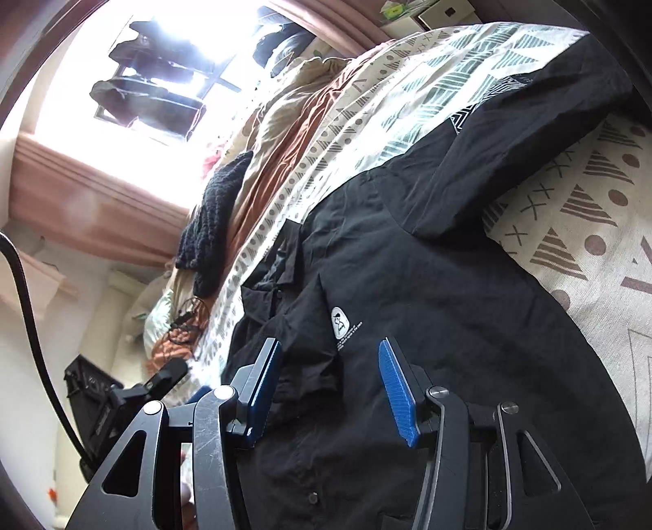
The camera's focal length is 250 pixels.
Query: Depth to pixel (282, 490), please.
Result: 21.2 centimeters
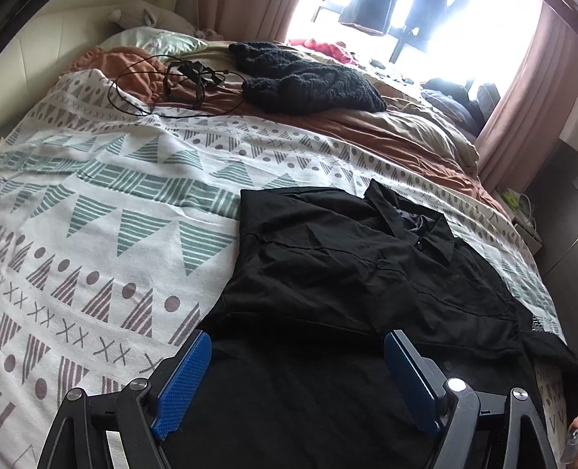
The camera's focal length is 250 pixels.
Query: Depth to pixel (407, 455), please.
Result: 12.4 centimeters
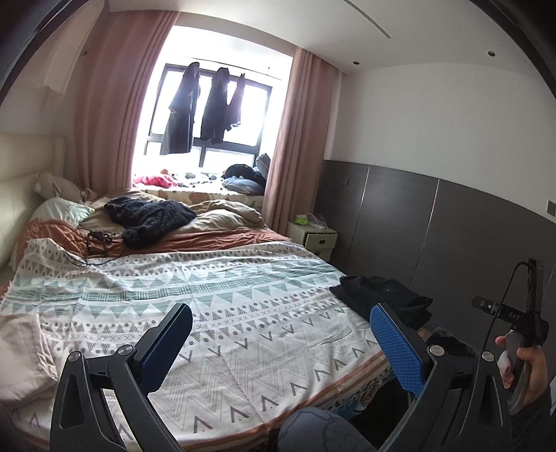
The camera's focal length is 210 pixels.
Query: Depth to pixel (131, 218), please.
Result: 104.2 centimeters
